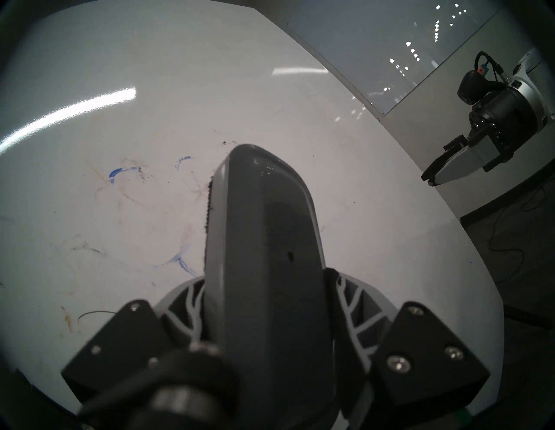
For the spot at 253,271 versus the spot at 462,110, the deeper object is the spot at 462,110.
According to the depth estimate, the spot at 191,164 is 23.1 cm from the camera.
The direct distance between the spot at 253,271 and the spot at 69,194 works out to 19.4 cm.
